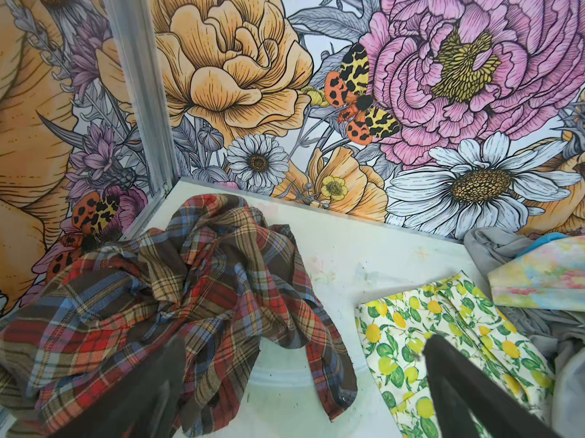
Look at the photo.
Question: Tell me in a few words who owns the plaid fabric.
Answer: Can't tell from the photo.

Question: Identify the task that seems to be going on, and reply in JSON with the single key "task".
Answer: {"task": "sorting or folding cloth items"}

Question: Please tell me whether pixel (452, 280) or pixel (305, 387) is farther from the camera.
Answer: pixel (452, 280)

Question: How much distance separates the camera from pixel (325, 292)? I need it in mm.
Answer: 408

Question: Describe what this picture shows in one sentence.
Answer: A crumpled plaid garment, a lemon-print cloth and some grey and pastel fabric lie on a white surface in front of panels printed with large flowers and butterflies, with dark blurry gripper fingers at the bottom edge.

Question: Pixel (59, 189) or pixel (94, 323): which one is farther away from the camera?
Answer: pixel (59, 189)

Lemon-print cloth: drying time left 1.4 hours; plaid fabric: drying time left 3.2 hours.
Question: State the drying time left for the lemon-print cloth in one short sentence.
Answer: The lemon-print cloth has 1.4 hours of drying time left.

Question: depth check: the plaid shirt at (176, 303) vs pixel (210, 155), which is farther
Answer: pixel (210, 155)

